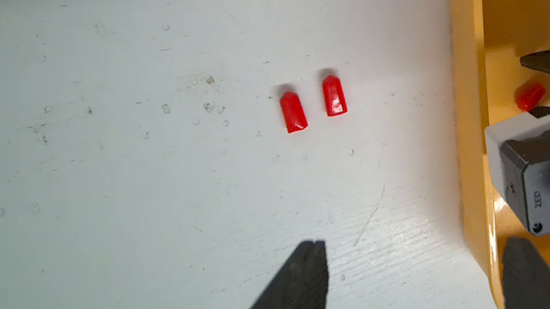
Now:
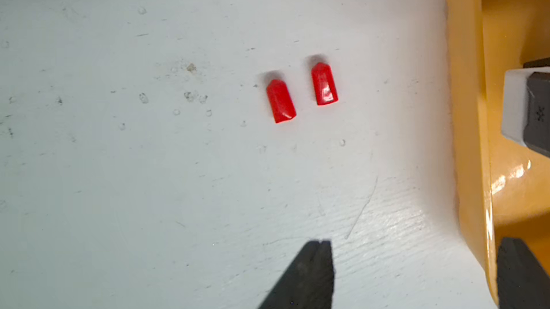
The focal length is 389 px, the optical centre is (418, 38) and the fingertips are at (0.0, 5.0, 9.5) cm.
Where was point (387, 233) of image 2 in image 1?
[394, 241]
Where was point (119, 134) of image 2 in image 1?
[143, 142]
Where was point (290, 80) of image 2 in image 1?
[302, 93]
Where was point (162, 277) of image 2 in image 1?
[179, 279]
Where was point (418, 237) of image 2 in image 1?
[423, 245]
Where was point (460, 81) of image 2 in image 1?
[463, 95]
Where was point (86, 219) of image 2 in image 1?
[111, 223]
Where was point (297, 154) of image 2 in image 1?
[308, 163]
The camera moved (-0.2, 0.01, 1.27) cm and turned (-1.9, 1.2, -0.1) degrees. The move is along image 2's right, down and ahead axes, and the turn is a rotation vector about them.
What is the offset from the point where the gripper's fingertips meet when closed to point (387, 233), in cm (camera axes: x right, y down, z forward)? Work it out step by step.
Same point in image 1: (394, 241)
Lens distortion: small
With the camera's turn undone = (394, 241) rotated by (1.9, -1.2, 0.1) degrees = (386, 225)
Parallax in y = 225 - 233 = -8 px, too small to triangulate
Estimated depth ≈ 26.1 cm
Right of the camera ≈ -2.0 cm
Down from the camera ≈ 12.3 cm
From the fingertips = (right, down, depth) - fingertips = (-2.0, 12.3, 26.1) - (0.0, 5.0, 9.5) = (-2.0, 7.3, 16.6) cm
If I closed now, would that point be between the fingertips? no
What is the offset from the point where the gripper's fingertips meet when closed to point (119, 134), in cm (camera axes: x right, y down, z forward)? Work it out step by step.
Same point in image 1: (143, 142)
Lens distortion: small
With the camera's turn undone = (143, 142) rotated by (1.9, -1.2, 0.1) degrees = (133, 129)
Parallax in x = 133 - 119 = 14 px
Pixels from centre = 133 - 418 = -285 px
Depth = (focal length × move right - pixels from centre × move ahead) / parallax = (389 × (-0.2) - (-285) × 1.27) / 14 = (-77.8 - (-361.95)) / 14 = 284.15 / 14 = 20.3 cm
Right of the camera ≈ -15.6 cm
Down from the camera ≈ 4.7 cm
From the fingertips = (right, down, depth) - fingertips = (-15.6, 4.7, 20.3) - (0.0, 5.0, 9.5) = (-15.6, -0.3, 10.8) cm
If I closed now, would that point be between the fingertips? no
